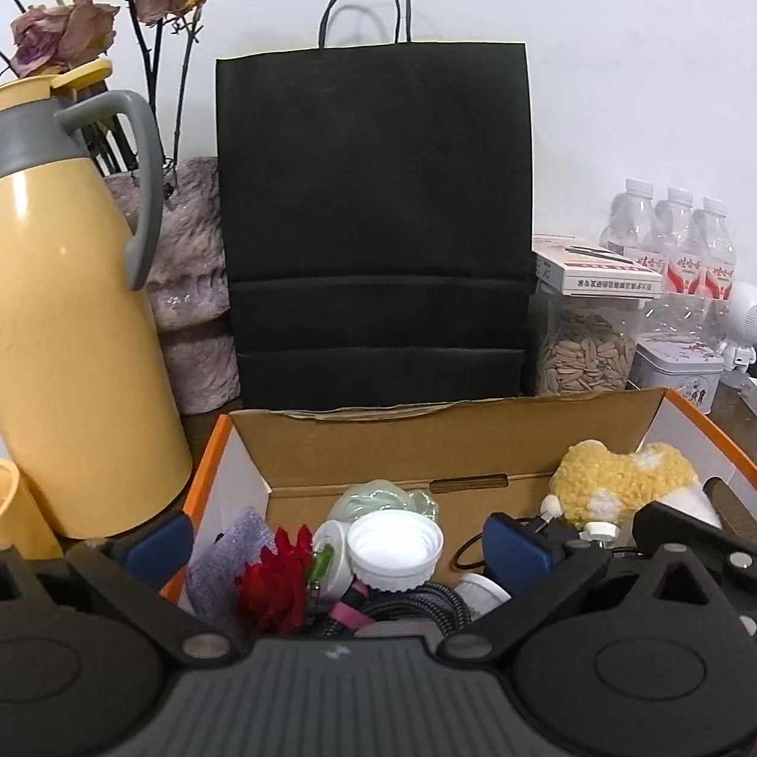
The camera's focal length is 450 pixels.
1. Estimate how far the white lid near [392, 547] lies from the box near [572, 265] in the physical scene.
247 mm or so.
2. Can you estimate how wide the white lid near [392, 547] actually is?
Just about 39 mm.
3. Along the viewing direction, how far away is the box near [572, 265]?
About 285 mm from the camera.
